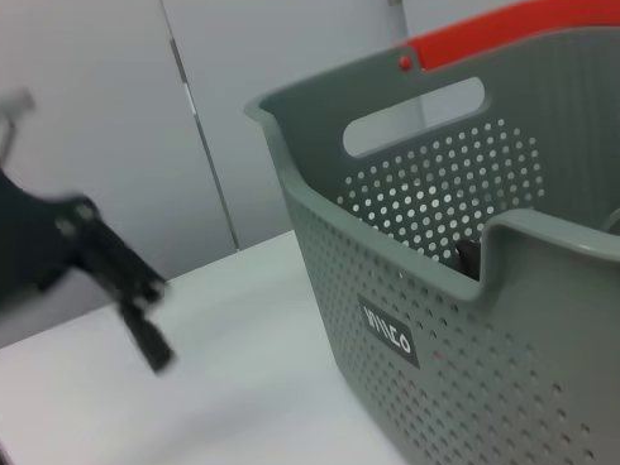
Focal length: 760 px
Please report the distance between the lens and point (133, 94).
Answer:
about 0.771 m
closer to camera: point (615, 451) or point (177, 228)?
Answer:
point (615, 451)
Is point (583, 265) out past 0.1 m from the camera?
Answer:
yes
